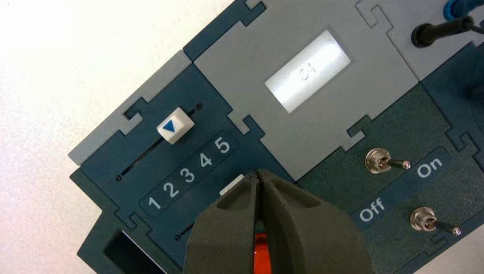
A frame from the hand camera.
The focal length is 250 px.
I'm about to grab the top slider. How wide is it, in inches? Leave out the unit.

0.8

